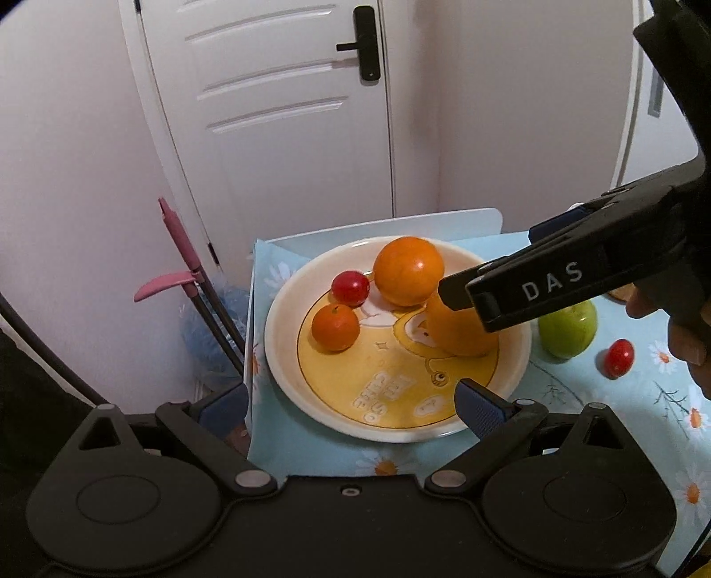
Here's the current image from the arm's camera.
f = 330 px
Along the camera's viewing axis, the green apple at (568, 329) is 8.4 in out.
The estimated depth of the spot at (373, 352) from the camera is 10.2 in.
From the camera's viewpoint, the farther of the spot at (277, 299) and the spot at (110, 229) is the spot at (110, 229).
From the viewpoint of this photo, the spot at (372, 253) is 12.4 in away.
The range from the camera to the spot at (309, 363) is 10.0 in.
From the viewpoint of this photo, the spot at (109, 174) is 26.0 in away.
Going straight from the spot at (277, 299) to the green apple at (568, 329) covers 9.2 in.
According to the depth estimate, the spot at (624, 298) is 10.4 in from the camera.
